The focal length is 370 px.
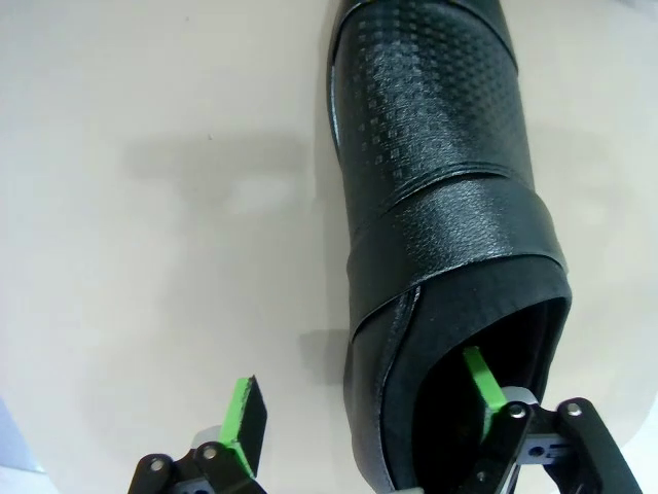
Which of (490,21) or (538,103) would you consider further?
(538,103)

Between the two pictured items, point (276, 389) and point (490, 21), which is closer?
point (490, 21)

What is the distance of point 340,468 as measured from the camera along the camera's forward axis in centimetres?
21.6

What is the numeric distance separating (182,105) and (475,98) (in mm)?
118

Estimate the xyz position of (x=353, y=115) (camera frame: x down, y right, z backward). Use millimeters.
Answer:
(-45, 7, -117)

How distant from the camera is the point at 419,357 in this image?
92 mm

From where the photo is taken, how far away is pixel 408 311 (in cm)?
9.3

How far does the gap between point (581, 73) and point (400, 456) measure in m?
0.234

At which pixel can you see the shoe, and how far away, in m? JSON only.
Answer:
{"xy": [442, 197], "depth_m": 0.092}

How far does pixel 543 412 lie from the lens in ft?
0.316

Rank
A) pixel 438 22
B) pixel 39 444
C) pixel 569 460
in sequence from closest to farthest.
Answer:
1. pixel 569 460
2. pixel 438 22
3. pixel 39 444

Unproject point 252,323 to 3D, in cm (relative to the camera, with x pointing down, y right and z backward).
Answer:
(3.4, -3.9, -17.7)

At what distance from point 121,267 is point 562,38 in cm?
27.7

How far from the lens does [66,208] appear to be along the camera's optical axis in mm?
144

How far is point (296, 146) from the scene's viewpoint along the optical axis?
0.524ft

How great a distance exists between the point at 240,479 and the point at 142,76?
158 millimetres

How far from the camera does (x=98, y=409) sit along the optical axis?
17.2 centimetres

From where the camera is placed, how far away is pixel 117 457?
7.20 inches
